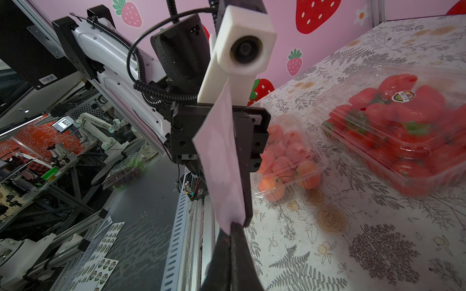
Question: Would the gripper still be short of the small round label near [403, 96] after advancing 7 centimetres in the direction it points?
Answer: yes

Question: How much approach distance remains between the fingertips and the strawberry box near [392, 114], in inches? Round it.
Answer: 7 inches

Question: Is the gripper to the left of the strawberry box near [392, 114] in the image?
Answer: yes

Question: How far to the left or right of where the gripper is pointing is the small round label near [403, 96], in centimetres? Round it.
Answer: right 23 centimetres

